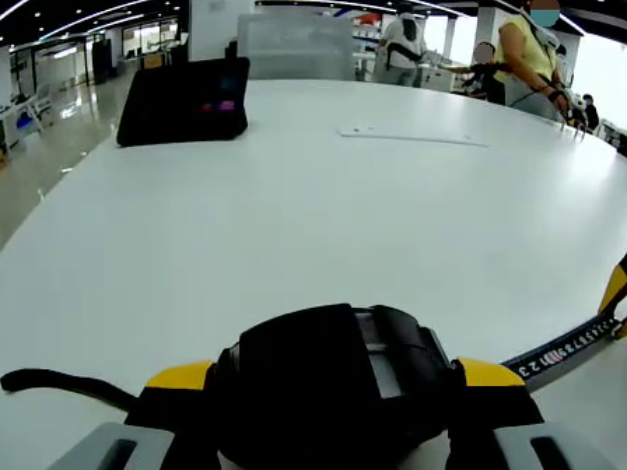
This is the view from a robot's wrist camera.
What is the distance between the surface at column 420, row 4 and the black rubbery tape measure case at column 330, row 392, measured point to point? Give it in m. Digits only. 7.54
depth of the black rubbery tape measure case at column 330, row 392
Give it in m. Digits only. 0.07
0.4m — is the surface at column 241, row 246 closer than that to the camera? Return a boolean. true
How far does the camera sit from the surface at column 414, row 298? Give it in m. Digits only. 0.20
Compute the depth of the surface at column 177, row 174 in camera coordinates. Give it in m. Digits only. 0.35
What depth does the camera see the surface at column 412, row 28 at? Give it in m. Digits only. 2.10
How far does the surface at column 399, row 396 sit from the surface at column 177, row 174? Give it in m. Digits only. 0.37
